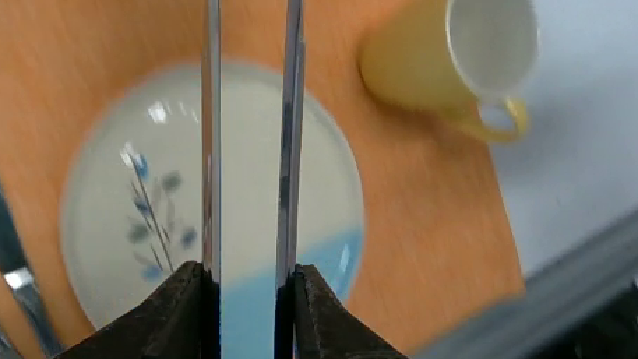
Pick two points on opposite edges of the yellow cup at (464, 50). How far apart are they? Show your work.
True size ≈ 11.6 cm
Edges: (365, 38), (537, 59)
Size in the image = √((537 − 365)² + (59 − 38)²) = 173 px
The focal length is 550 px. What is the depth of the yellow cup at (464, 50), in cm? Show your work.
Distance from the camera = focal length × true size / size in the image = 550 × 11.6 / 173 = 36.9 cm
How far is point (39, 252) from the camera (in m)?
0.313
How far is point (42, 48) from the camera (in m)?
0.307
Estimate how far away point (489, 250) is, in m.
0.465
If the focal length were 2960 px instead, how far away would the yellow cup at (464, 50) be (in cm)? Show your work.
Distance from the camera = focal length × true size / size in the image = 2960 × 11.6 / 173 = 198.5 cm
